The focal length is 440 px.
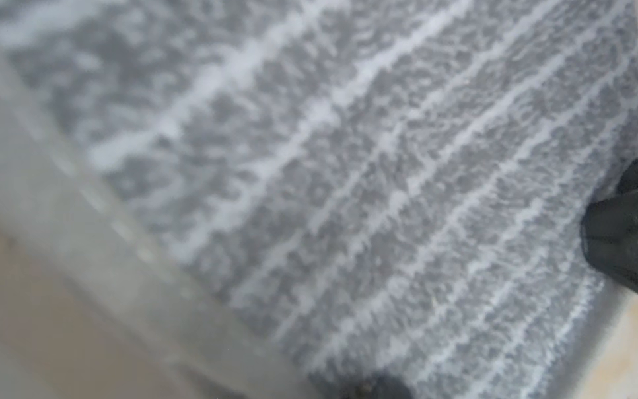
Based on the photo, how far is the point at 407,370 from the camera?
9.6cm

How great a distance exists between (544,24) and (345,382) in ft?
0.262

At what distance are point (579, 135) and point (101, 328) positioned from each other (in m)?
0.107

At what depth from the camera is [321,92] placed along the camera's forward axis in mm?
72

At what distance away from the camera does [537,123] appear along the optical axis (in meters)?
0.095

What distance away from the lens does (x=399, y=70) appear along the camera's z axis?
0.076 m

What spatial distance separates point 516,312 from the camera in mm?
107

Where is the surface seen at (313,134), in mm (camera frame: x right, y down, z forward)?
(-1, -10, 74)

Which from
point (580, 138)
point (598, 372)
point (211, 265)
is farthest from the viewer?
point (598, 372)

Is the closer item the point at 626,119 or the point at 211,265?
the point at 211,265

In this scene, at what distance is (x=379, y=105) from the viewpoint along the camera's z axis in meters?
0.077

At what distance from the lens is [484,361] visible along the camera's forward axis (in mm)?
106

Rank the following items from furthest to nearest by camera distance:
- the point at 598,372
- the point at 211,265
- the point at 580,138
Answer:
the point at 598,372 > the point at 580,138 > the point at 211,265

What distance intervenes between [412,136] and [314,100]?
0.070 feet

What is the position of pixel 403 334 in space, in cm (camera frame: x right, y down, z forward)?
(1.8, 2.5, 9.3)

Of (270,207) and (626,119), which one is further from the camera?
(626,119)

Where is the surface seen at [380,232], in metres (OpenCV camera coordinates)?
(0.012, 0.005, 0.085)

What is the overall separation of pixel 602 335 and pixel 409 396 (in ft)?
0.252

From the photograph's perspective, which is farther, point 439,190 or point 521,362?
point 521,362

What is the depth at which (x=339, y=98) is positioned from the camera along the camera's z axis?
0.073 meters

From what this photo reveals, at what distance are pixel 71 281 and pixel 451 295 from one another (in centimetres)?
7.0

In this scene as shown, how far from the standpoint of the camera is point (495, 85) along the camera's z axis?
87mm
